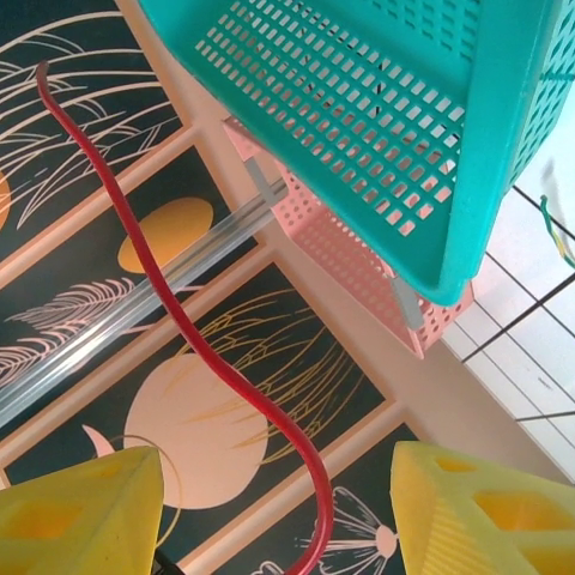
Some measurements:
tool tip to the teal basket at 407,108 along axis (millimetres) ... 244
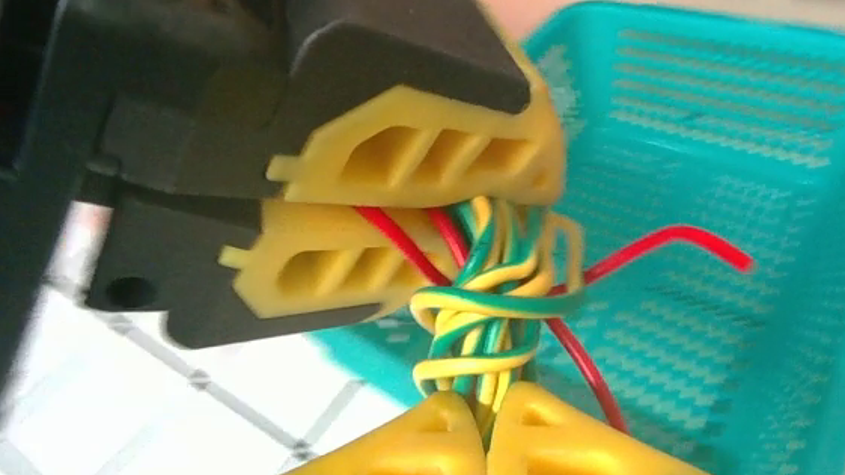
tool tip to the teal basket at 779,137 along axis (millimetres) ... 352
